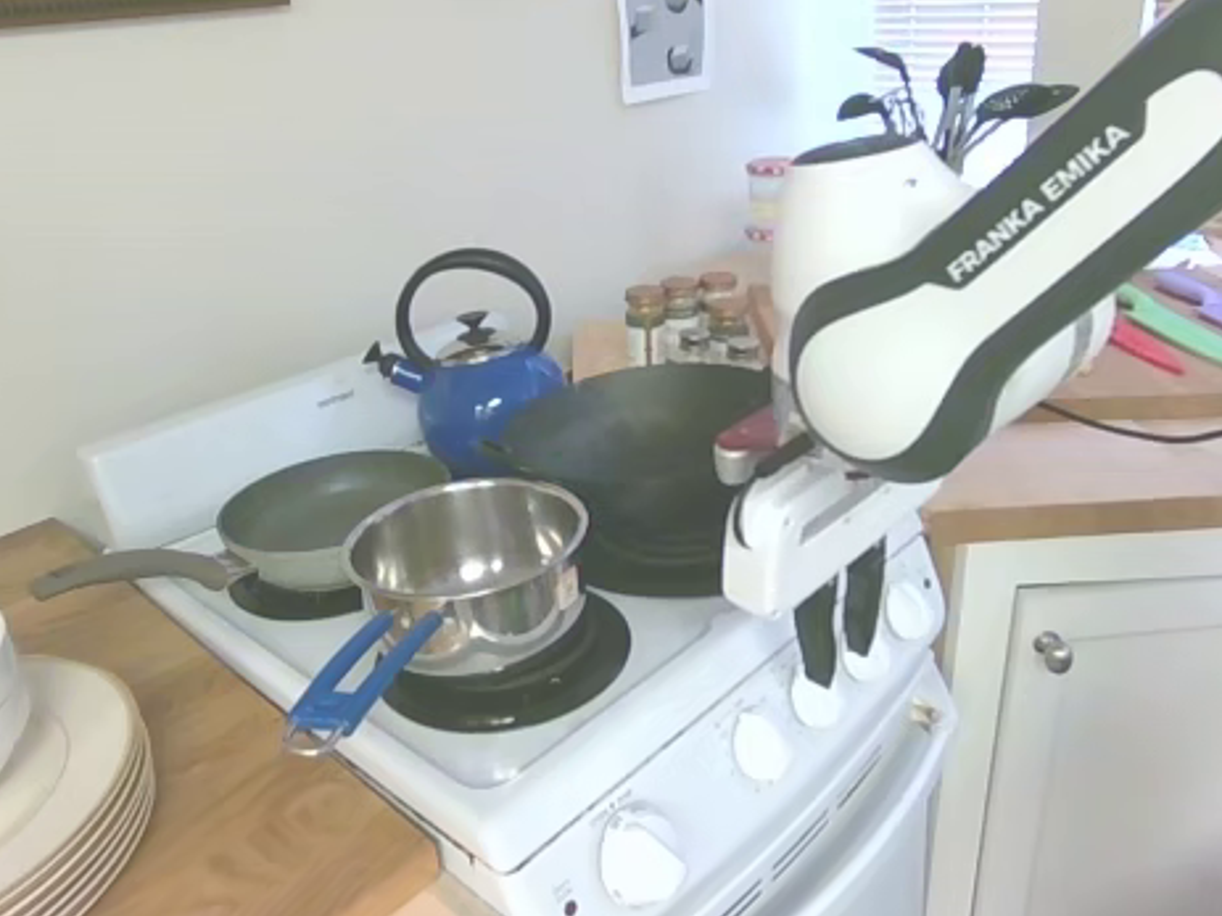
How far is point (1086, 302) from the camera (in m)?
0.388
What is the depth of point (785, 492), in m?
0.579
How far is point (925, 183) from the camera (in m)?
0.522
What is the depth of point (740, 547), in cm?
59.0
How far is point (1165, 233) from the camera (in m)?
0.363
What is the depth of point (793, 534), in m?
0.586
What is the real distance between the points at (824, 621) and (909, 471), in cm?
22.4
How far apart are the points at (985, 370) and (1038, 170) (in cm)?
8.1
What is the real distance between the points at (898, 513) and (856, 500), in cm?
5.4
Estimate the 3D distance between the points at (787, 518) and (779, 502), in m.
0.011
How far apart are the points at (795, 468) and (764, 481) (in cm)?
2.8
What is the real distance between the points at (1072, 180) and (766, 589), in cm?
28.9
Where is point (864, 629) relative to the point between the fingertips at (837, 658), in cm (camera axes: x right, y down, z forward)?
1.6, -2.1, -0.7
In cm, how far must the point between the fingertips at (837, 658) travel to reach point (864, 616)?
3.6
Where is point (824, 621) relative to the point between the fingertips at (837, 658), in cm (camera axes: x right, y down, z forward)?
-2.1, -3.5, -4.7
